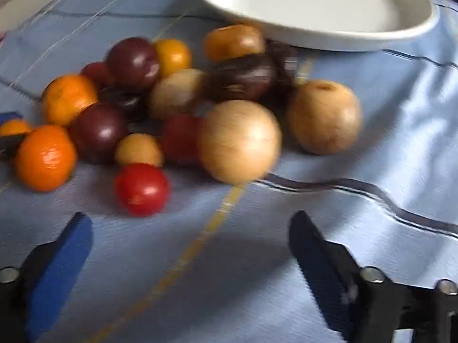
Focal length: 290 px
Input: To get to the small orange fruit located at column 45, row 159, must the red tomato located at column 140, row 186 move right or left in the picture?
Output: left
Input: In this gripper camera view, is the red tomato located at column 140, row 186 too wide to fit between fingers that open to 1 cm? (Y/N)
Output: Y
